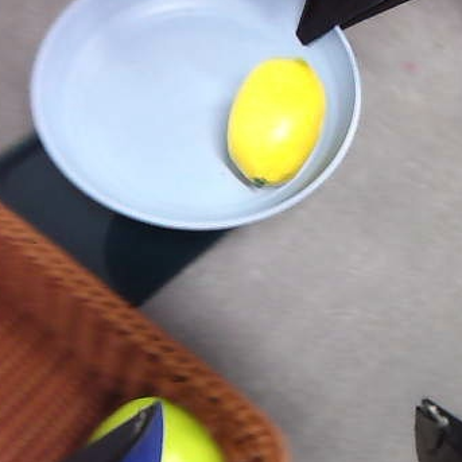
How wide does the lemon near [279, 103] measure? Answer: approximately 6.4 centimeters
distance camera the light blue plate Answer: approximately 49.9 centimeters
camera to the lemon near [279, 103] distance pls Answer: approximately 42.9 centimeters
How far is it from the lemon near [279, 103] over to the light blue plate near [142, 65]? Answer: approximately 14.2 centimeters
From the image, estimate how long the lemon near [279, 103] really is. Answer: approximately 9.7 centimeters
